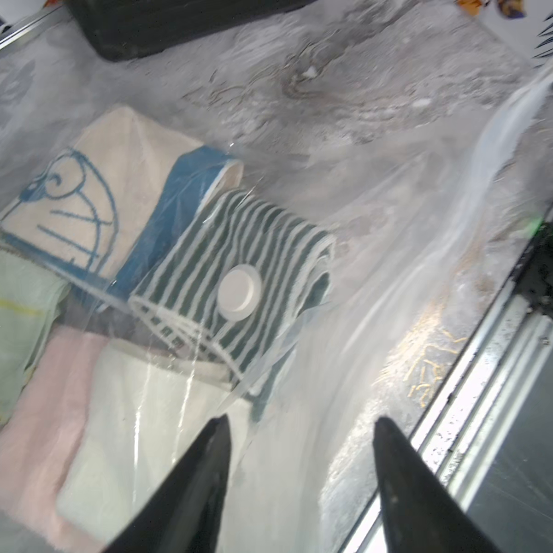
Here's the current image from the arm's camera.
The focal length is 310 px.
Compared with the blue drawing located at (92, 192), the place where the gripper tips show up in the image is lower.
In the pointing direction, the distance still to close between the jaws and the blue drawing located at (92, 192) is 31.2 cm.
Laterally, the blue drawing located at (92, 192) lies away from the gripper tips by 25.7 cm left.
